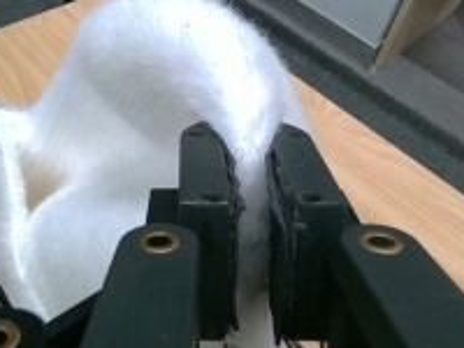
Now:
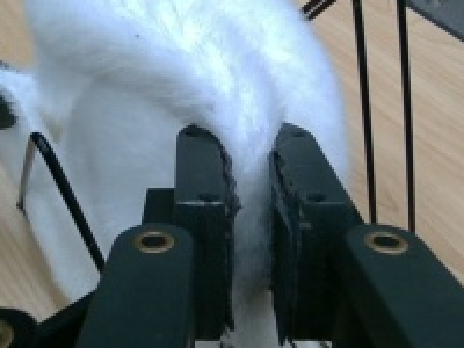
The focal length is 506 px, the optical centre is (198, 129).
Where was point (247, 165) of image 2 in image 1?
moved
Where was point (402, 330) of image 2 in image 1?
on the gripper
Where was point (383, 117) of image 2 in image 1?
hidden
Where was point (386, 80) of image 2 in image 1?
hidden
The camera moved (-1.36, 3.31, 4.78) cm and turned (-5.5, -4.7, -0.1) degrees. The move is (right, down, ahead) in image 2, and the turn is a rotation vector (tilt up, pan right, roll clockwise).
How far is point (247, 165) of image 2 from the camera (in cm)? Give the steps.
In image 1: it moved, so can't triangulate
Depth by eye ≈ 10.0 cm
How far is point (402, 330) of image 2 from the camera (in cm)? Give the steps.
In image 1: it moves with the camera, so can't triangulate
Depth by eye ≈ 5.3 cm
